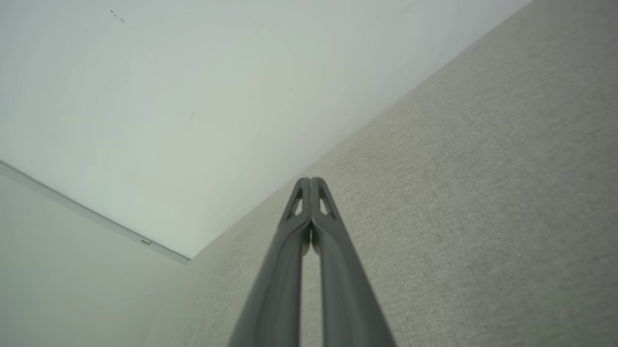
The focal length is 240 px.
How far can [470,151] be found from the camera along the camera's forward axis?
8.84 inches

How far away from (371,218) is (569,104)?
19.7 centimetres

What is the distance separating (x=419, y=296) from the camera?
0.585ft

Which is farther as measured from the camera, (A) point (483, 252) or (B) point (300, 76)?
(B) point (300, 76)

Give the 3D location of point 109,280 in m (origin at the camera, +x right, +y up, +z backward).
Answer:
(-0.722, -0.398, -0.836)

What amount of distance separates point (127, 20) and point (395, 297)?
2.332ft

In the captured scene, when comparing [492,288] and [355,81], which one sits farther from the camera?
[355,81]

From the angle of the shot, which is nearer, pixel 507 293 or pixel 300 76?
pixel 507 293

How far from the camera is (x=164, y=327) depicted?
510mm

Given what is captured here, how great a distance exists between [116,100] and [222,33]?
335 mm

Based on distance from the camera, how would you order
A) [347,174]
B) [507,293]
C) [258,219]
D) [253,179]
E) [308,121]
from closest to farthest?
[507,293], [347,174], [258,219], [308,121], [253,179]

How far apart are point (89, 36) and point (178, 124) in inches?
10.39

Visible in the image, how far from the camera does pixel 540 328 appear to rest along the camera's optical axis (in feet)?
0.41

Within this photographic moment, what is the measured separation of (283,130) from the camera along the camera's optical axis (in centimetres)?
65.6

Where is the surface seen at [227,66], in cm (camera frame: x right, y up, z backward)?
(-19.3, 25.5, -56.7)

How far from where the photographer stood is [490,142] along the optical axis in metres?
0.21

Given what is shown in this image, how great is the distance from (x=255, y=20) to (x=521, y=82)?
19.46 inches

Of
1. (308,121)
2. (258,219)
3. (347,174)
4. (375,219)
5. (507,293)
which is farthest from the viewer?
(308,121)

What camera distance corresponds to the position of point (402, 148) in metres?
0.30

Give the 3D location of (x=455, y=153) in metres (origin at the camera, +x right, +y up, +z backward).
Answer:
(0.148, 0.018, -0.235)

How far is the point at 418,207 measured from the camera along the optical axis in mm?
226

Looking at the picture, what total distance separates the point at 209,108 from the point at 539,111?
0.64 m

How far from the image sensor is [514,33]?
0.958 feet
